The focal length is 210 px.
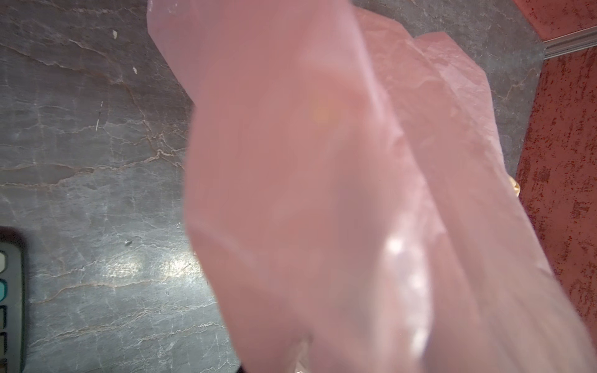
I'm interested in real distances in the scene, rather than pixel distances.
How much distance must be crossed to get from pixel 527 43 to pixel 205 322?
87.4 centimetres

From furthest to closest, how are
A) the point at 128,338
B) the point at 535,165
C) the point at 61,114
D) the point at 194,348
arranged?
the point at 535,165, the point at 194,348, the point at 128,338, the point at 61,114

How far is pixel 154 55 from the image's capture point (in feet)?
0.662

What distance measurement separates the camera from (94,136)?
0.623 ft

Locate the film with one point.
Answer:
(322, 193)

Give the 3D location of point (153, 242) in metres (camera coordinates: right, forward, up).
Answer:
(-0.149, 0.220, -0.057)

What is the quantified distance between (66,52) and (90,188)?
10.8 cm

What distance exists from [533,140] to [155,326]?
0.968 meters

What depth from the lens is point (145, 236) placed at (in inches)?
8.51

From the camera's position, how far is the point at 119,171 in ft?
0.658

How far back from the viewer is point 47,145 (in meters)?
0.177

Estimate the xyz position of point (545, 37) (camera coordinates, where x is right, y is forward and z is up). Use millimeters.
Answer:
(666, 560, 368)

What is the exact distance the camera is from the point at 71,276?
194mm

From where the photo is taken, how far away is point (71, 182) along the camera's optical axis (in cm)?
18.7

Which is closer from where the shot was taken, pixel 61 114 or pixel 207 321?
pixel 61 114

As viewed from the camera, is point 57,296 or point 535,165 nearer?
point 57,296

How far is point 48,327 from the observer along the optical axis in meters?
0.191

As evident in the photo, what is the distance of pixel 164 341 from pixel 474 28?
70.0 centimetres
